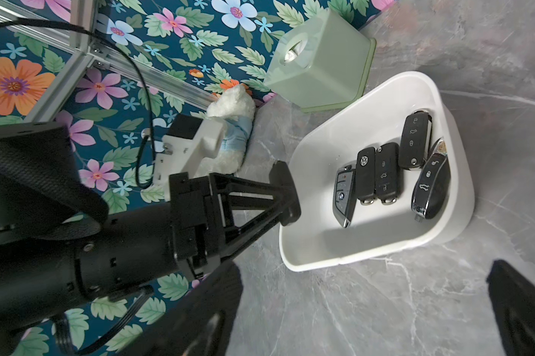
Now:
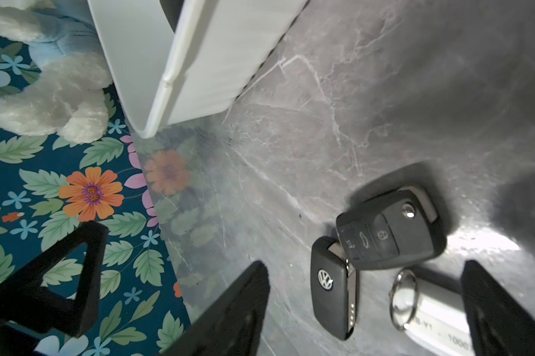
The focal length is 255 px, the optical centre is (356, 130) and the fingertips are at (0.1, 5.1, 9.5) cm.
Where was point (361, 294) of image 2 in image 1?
out of view
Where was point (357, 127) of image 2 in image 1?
[430, 339]
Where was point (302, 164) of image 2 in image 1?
[377, 338]
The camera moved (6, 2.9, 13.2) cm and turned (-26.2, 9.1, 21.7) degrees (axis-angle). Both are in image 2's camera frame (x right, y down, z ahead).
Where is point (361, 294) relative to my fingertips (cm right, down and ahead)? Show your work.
In image 1: out of view, so can't triangulate
Estimated depth ≈ 16.9 cm
Right of the camera ≈ 0.4 cm
Down from the camera ≈ 10.2 cm
From the fingertips = (right, down, depth) − fingertips = (0.4, 10.2, 16.9) − (0.1, 5.1, 9.5) = (0.3, 5.1, 7.4) cm
Between the fingers? no
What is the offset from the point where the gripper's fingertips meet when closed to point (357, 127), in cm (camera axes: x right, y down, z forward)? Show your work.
In image 1: (430, 339)
Lens distortion: small, but non-square pixels can throw off triangulation
Estimated depth ≈ 14.3 cm
Right of the camera = (x − centre x) × depth / focal length = (357 − 356) × 14.3 / 255 = 0.1 cm
Down from the camera = (y − centre y) × depth / focal length = (127 − 130) × 14.3 / 255 = -0.2 cm
From the fingertips = (right, down, depth) − fingertips = (0.1, -0.2, 14.3) − (0.1, 5.1, 9.5) = (0.0, -5.3, 4.8) cm
Between the fingers? no
